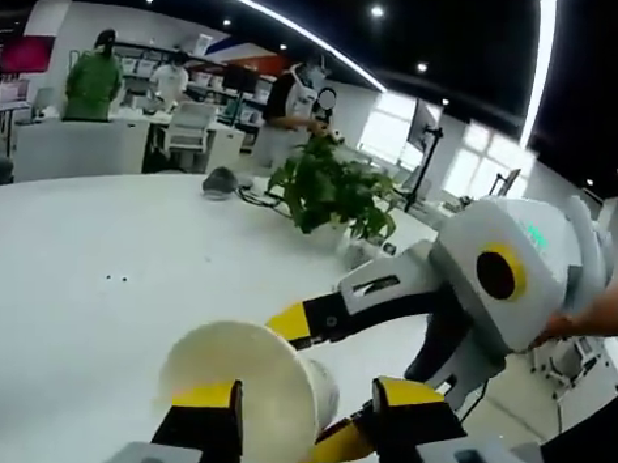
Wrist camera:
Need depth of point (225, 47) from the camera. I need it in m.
~4.64 m
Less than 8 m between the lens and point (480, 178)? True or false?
true
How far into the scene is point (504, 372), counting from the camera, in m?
~1.86 m
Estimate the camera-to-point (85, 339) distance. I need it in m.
~0.29 m
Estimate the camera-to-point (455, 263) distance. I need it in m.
~0.13 m
